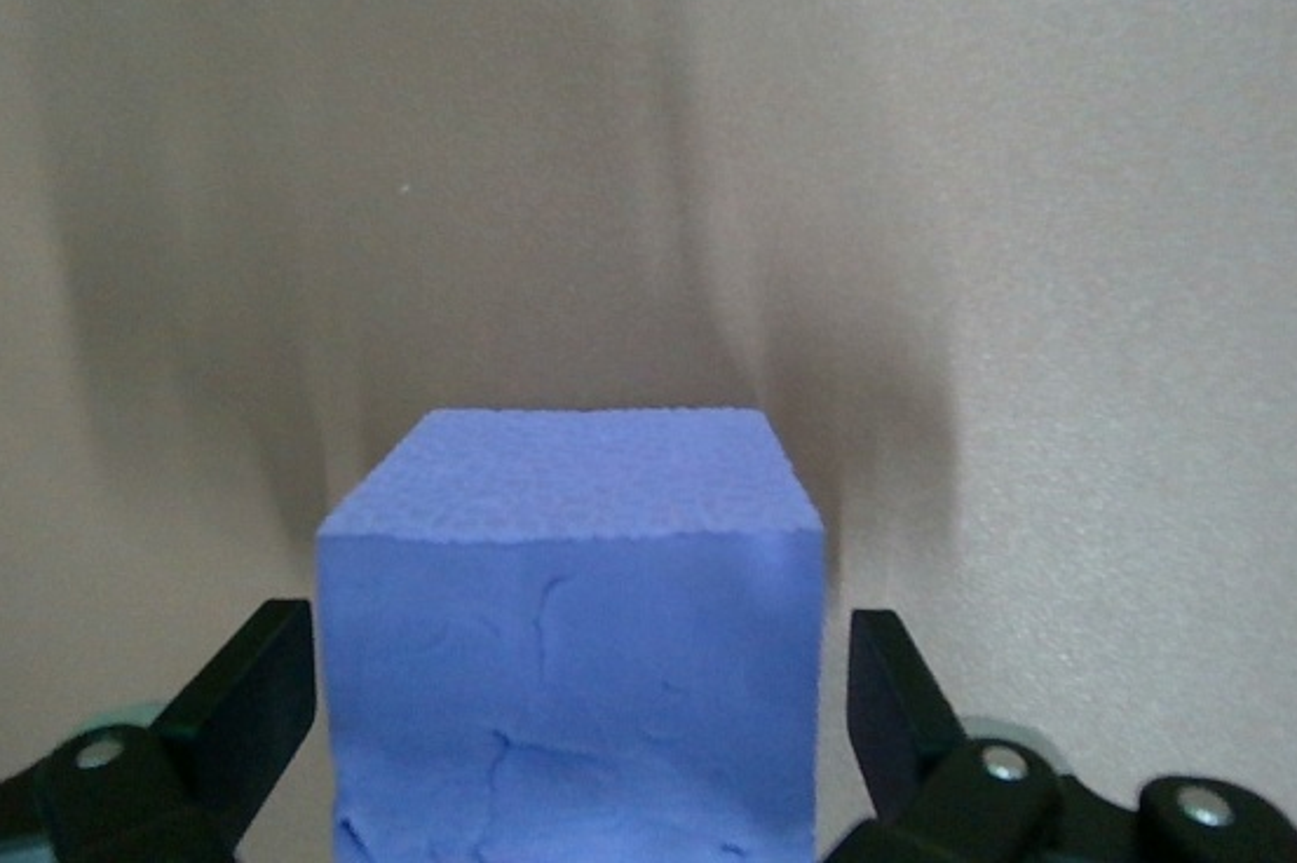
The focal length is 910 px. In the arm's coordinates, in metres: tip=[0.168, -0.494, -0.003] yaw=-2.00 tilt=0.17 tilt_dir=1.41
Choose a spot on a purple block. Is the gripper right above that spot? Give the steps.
Purple block: pixel (568, 639)
Going straight down, the gripper lands at: (593, 632)
Error right in the picture ≈ 0.011 m (measured parallel to the ground, though from here the point appears left of the landing spot)
Error up in the picture ≈ 0.033 m
Picture right, in the arm's axes = (cos(yaw), sin(yaw)) = (cos(-2.00), sin(-2.00)) = (-0.416, -0.909)
Picture up, in the arm's axes = (-sin(yaw), cos(yaw)) = (0.909, -0.416)
Move = error right × picture right + error up × picture up = 0.011 × (-0.416, -0.909) + 0.033 × (0.909, -0.416) = (0.025, -0.024) m
Goal = tip + move = (0.168, -0.494) + (0.025, -0.024) = (0.193, -0.518) m
Distance to move = √(0.025² + (-0.024)²) = 0.035 m
Lined up (within 0.02 m)? 0.035 ≥ 0.02, so no
